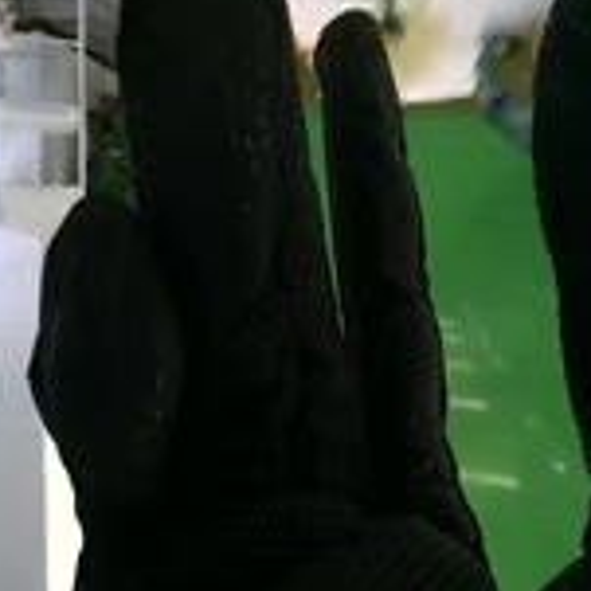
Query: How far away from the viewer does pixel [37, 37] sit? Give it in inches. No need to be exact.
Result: 97
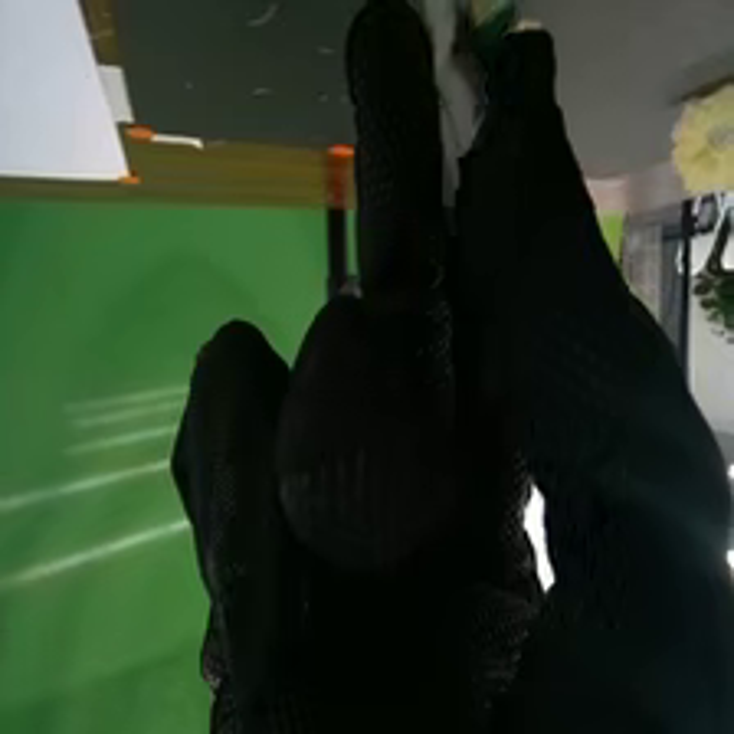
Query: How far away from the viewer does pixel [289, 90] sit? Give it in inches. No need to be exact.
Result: 6
